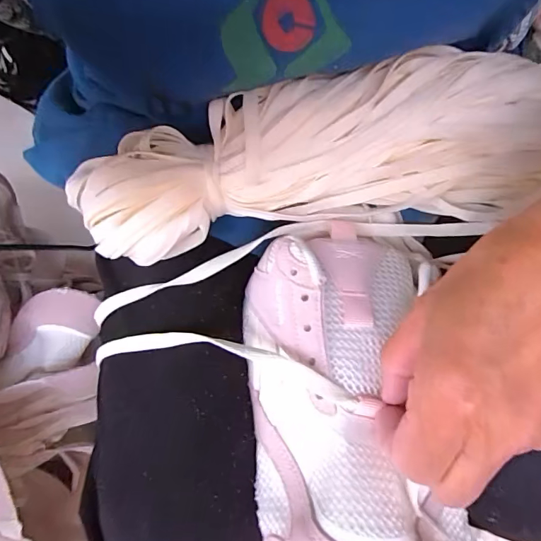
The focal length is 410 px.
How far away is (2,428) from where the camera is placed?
39.0 centimetres

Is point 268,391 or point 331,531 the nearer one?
point 331,531

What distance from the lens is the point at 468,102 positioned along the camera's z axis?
0.775 feet

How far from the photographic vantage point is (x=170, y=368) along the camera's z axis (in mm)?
225

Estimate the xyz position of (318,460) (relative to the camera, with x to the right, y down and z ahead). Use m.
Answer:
(0.023, 0.090, 0.195)

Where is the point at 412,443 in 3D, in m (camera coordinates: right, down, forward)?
(0.054, 0.065, 0.153)

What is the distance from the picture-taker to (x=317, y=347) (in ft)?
0.668

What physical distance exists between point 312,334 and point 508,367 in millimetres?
93

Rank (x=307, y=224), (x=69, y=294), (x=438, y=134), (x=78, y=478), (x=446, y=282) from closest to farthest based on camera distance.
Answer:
(x=446, y=282) < (x=438, y=134) < (x=307, y=224) < (x=69, y=294) < (x=78, y=478)

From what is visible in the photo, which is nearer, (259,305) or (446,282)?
(446,282)

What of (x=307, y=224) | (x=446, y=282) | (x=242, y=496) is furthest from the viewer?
(x=307, y=224)

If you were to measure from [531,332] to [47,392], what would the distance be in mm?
398

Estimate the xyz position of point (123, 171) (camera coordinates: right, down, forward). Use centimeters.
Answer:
(-7.8, -5.3, 22.0)

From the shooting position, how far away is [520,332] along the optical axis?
0.134 metres

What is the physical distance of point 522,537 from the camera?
21.4 centimetres

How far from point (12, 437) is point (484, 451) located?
422 mm

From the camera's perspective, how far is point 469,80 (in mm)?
234

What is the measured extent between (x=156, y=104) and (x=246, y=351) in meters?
0.153

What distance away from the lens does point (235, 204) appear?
241 mm

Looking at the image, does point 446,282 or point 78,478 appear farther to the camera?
point 78,478

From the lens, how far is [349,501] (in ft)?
0.562

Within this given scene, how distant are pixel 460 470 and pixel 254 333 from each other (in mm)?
124

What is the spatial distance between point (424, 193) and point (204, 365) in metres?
0.170
